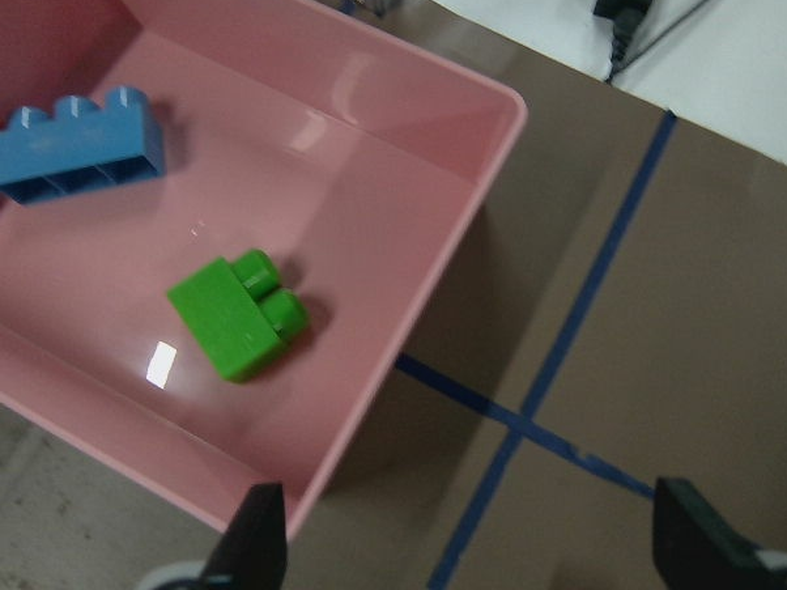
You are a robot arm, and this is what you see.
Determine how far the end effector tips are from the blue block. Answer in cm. Roughly 32 cm.
